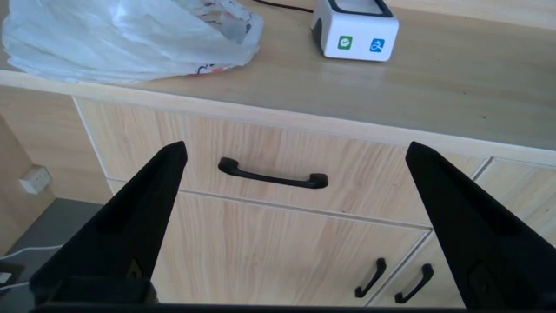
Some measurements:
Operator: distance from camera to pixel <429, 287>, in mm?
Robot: approx. 449mm
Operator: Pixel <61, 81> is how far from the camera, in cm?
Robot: approx. 25.8cm
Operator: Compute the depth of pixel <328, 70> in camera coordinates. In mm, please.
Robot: approx. 356mm
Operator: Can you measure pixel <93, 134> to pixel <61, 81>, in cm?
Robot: approx. 6.0cm
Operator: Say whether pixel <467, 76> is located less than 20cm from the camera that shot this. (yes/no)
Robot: no
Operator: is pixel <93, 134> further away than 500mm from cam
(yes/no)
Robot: no
